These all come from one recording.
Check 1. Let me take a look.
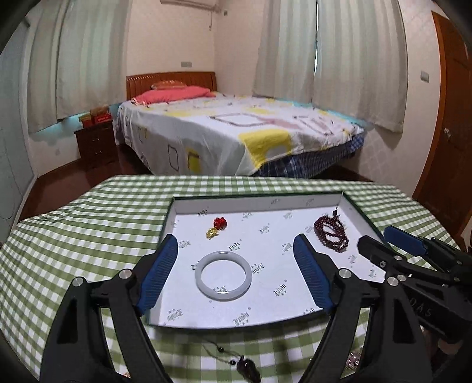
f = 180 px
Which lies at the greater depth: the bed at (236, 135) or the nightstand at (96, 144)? nightstand
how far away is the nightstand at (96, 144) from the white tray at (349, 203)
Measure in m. 2.15
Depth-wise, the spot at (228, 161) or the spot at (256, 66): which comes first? spot at (228, 161)
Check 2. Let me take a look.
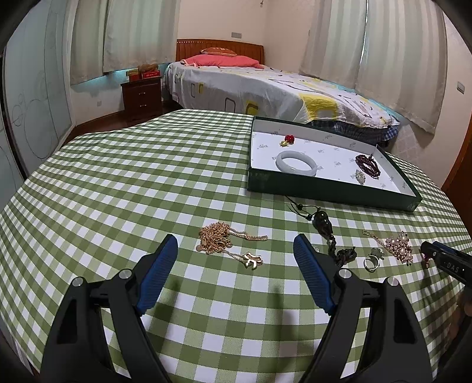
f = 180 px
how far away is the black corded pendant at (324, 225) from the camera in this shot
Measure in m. 0.19
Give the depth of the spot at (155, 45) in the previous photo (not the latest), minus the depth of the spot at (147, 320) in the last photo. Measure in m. 1.56
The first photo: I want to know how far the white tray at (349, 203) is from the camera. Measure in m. 0.31
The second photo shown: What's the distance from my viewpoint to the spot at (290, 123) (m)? 0.37
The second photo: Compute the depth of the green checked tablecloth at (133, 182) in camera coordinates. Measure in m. 0.23
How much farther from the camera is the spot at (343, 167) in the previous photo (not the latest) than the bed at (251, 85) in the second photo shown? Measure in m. 0.94
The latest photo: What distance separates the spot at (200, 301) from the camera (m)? 0.13
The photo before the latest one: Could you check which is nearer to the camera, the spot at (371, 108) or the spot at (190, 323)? spot at (190, 323)
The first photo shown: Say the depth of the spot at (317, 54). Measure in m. 1.28
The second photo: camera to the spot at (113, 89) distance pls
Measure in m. 1.62
